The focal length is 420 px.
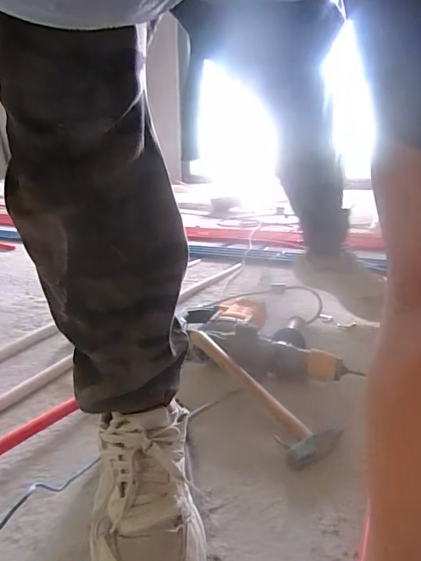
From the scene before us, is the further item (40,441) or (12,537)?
(40,441)

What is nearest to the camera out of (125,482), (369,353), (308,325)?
(125,482)

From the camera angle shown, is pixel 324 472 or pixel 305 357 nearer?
pixel 324 472

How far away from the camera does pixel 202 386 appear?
0.764 meters

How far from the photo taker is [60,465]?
0.588 m

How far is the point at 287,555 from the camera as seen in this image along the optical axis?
0.440 m

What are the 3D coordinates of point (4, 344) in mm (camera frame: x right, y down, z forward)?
(-457, 142, 938)

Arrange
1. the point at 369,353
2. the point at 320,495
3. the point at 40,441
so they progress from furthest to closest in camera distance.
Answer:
1. the point at 369,353
2. the point at 40,441
3. the point at 320,495

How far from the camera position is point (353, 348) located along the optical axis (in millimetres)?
974

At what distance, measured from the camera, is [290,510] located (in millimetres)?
496

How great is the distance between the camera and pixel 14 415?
683 millimetres

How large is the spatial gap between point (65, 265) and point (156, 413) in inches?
8.40

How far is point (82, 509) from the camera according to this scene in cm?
50.0

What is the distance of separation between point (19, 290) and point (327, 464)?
1099 millimetres

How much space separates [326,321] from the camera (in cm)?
105.3

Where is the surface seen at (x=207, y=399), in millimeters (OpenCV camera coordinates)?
(-4, 210, 749)

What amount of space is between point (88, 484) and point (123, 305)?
0.940 ft

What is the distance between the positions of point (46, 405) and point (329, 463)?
18.17 inches

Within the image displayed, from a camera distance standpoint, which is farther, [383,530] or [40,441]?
[40,441]

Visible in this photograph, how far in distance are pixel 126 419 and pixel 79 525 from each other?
0.134m

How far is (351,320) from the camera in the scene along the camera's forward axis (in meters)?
1.035

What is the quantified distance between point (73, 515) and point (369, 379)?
0.397 metres

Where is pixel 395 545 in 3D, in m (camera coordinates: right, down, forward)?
(0.103, 0.148, 0.236)
